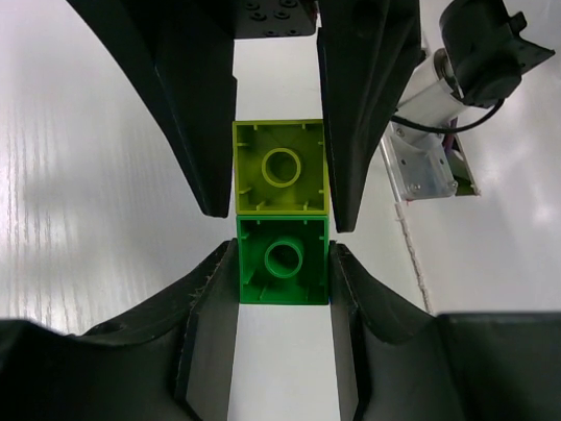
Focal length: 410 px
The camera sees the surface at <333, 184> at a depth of 0.138 m.
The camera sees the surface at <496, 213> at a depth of 0.474 m.
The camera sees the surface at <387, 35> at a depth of 0.129 m.
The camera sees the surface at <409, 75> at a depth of 0.154 m.
